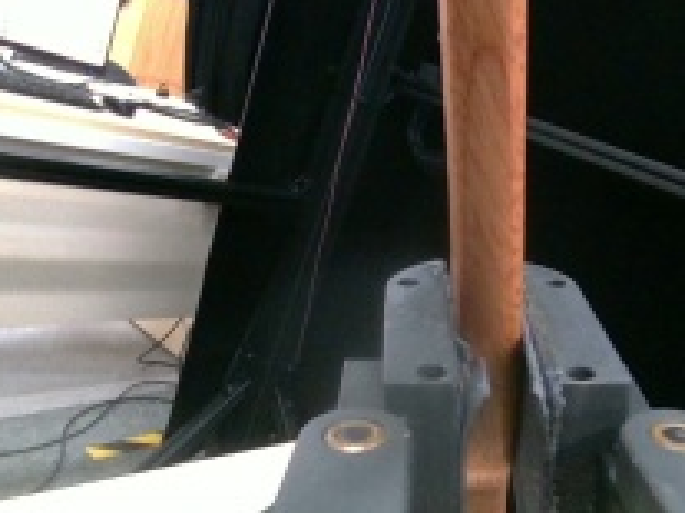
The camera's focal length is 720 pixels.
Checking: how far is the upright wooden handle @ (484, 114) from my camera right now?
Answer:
Around 7.6 centimeters.
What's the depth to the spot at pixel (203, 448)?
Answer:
Around 157.6 centimeters.
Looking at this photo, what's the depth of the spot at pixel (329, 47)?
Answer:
Around 137.2 centimeters.
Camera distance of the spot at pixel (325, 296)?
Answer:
Around 159.0 centimeters.
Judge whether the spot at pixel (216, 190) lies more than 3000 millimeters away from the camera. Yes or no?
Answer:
No.
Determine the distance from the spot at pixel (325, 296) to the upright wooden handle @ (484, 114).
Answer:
Around 151.9 centimeters.
